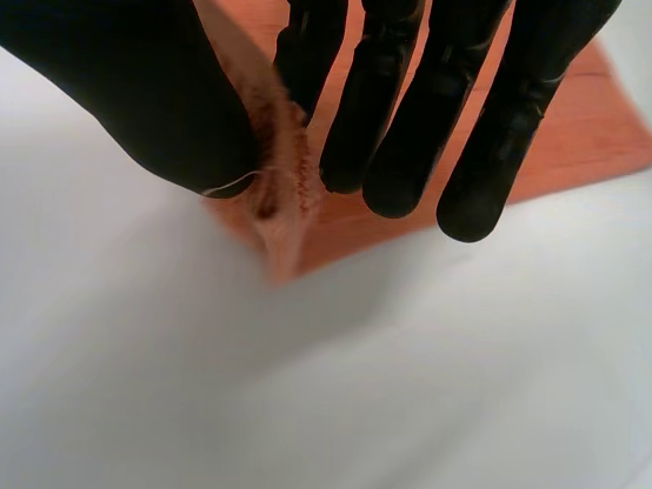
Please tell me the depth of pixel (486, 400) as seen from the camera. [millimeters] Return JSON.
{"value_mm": 219}

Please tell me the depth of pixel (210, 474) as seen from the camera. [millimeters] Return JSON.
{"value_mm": 172}

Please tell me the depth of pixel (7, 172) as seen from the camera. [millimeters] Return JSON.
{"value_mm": 176}

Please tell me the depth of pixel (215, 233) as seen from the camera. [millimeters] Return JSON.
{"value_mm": 197}

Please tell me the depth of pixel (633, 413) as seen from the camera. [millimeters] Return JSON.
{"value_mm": 248}

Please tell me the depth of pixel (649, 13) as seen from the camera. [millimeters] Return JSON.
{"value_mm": 389}

